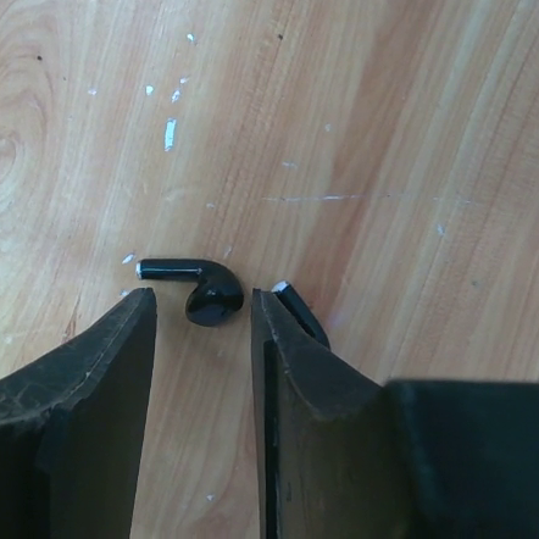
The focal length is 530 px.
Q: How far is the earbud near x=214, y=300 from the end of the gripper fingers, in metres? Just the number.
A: 0.006
